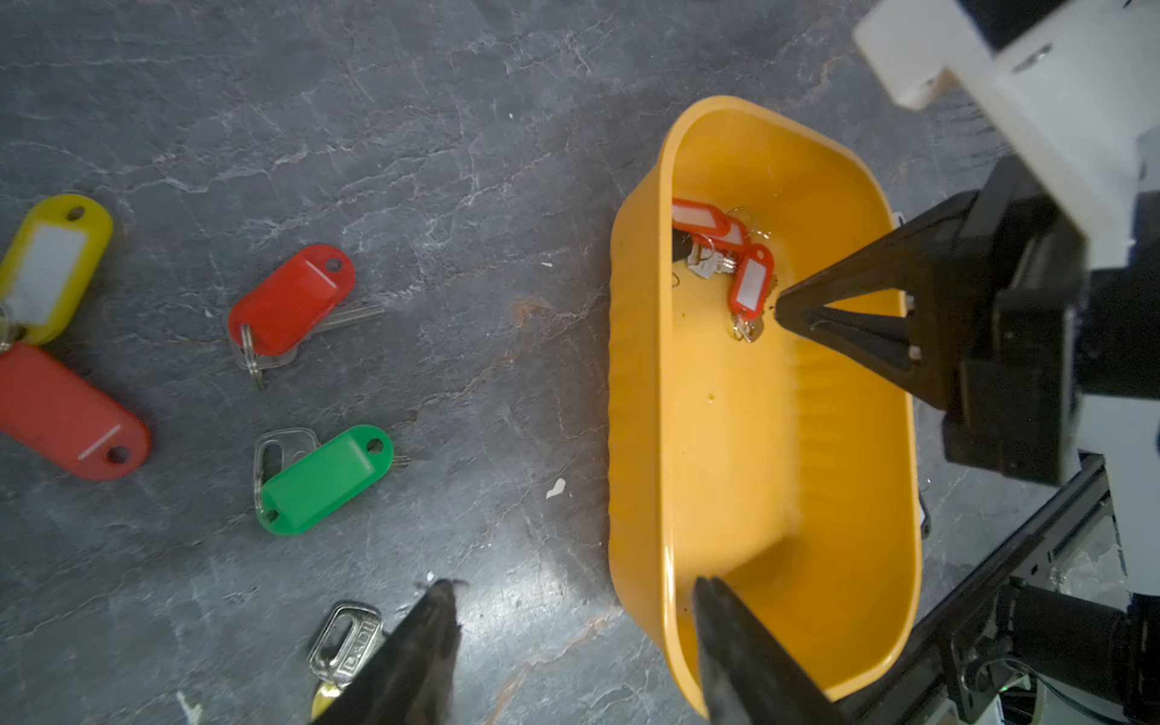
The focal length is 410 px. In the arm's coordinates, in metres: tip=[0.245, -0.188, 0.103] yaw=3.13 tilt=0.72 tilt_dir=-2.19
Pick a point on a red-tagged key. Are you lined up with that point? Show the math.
Red-tagged key: pixel (308, 285)
Spot straight below the gripper: (478, 509)
Gap right in the image ≈ -0.069 m
Gap up in the image ≈ 0.087 m
Image right, in the arm's axes = (cos(yaw), sin(yaw)) = (cos(3.13), sin(3.13)) = (-1.000, 0.012)
Image up, in the arm's axes = (-sin(yaw), cos(yaw)) = (-0.012, -1.000)
Move = gap right × image right + gap up × image up = -0.069 × (-1.000, 0.012) + 0.087 × (-0.012, -1.000) = (0.068, -0.088) m
Target = tip + move = (0.245, -0.188) + (0.068, -0.088) = (0.313, -0.276) m
Length of the move = √(0.068² + (-0.088)²) = 0.111 m
Lined up (within 0.02 m)? 0.111 ≥ 0.02, so no
